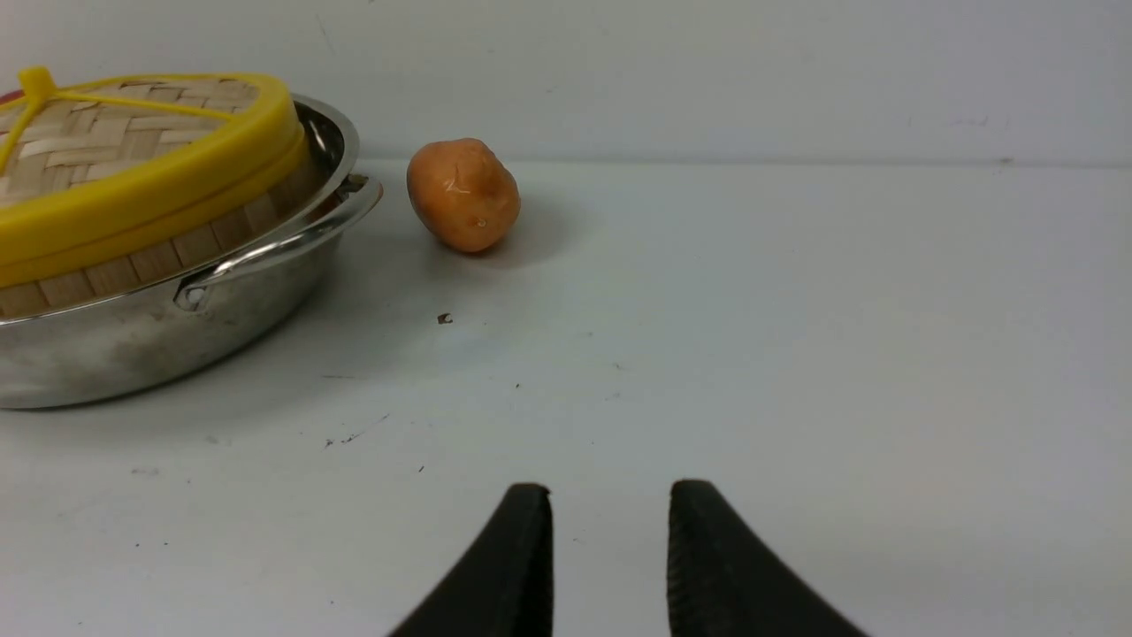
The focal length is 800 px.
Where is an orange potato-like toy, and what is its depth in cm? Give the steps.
Position in the image: (465, 202)
Endpoints: (423, 147), (501, 239)
Apparent span = sqrt((501 - 423)^2 + (239 - 147)^2) = 121 px
Real span: about 7.0 cm
Distance from the camera = focal length * real span / apparent span = 800 * 7.0 / 121 = 46.3 cm
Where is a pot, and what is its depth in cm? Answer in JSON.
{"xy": [95, 350], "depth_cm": 34.5}
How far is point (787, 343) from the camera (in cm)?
39.6
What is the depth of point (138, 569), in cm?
30.7
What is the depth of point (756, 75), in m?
0.530
